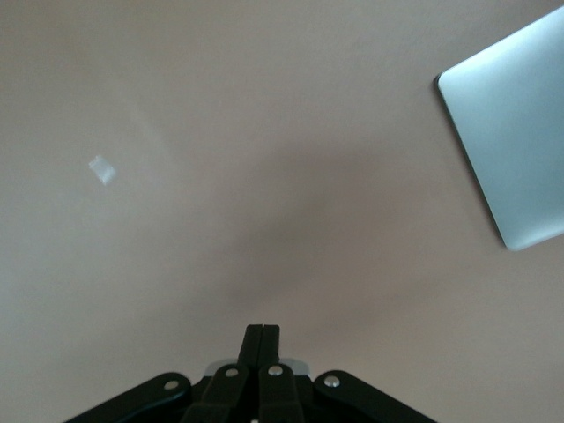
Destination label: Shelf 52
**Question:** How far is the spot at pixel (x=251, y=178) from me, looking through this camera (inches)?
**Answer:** That's 15.6 inches.

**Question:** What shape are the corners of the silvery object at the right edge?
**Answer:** Its visible corners are rounded.

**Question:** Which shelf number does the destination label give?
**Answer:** Shelf 52

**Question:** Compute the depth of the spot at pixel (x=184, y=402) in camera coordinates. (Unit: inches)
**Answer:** 4.2 inches, roughly.

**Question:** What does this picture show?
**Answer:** A black gripper points over a plain beige surface with a flat silvery object at the right edge and a small whitish patch on the left.

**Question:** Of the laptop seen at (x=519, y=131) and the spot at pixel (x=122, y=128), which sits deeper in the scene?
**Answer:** The spot at pixel (x=122, y=128) is deeper.

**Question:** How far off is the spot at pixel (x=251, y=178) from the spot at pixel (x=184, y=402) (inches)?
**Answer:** 12.1 inches or so.

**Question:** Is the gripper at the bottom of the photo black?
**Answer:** Yes, it is black.

